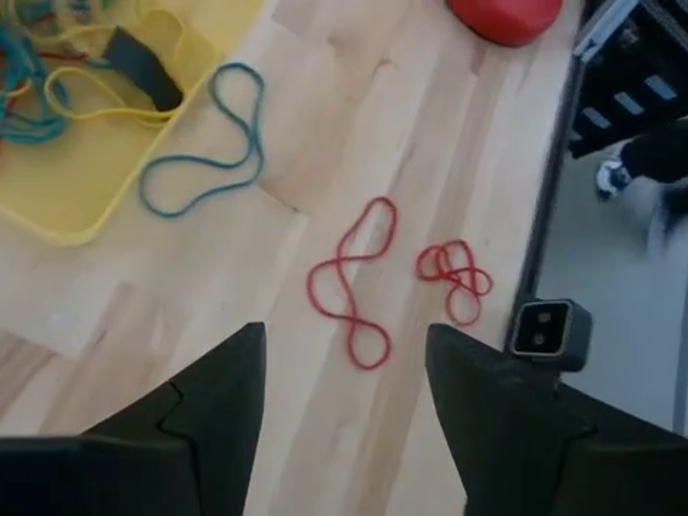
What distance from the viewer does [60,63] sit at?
25.3 centimetres

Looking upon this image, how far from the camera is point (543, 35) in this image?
0.478m

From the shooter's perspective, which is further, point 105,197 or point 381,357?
point 381,357

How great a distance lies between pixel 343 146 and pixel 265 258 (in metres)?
0.105

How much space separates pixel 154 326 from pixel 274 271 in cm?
8.1

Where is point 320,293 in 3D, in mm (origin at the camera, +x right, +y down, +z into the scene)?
(-16, 23, 307)

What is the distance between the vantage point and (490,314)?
1.227 ft

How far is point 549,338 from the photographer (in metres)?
0.342

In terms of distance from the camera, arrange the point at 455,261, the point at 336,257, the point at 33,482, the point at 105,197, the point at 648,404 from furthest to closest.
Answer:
1. the point at 648,404
2. the point at 455,261
3. the point at 336,257
4. the point at 105,197
5. the point at 33,482

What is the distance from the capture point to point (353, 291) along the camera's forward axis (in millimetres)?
320

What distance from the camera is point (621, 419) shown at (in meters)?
0.066

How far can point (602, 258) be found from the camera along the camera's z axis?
1.794 meters

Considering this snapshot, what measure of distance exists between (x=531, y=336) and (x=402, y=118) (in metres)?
0.192

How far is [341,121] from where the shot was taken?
34.2 cm

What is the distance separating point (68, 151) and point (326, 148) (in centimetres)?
16.5

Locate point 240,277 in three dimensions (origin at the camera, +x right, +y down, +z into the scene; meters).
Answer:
(-0.065, 0.012, 0.283)

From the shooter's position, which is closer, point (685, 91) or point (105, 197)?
point (105, 197)
